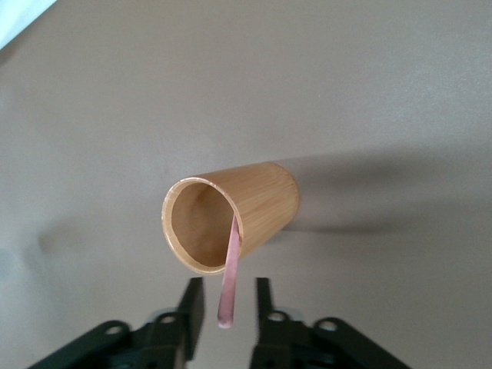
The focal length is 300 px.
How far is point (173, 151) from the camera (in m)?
0.408
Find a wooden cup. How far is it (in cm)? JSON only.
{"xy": [260, 192], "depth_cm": 26.2}
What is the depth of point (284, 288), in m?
0.357
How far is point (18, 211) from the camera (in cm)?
66.3
